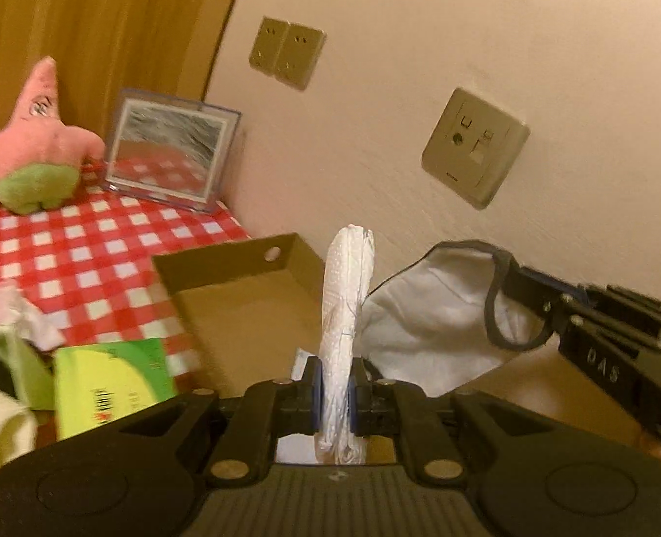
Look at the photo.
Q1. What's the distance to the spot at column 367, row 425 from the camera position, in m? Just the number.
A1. 0.096

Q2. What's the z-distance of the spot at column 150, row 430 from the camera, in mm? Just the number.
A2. 73

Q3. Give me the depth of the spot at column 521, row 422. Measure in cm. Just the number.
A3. 7.4

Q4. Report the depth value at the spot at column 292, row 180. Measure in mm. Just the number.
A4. 501

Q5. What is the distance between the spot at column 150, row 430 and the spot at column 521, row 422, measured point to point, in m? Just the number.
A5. 0.090

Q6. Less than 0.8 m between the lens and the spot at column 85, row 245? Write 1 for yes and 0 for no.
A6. 1

